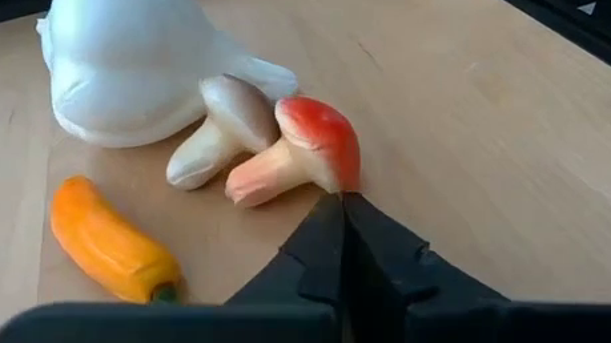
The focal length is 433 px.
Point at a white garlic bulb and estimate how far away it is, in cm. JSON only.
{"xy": [125, 60], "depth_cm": 11.3}
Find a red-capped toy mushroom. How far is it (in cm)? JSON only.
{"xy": [297, 156], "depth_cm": 10.3}
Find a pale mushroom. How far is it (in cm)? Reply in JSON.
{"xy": [216, 132], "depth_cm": 11.5}
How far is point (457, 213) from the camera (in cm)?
10.9
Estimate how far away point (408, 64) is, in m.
0.157
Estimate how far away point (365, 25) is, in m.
0.180
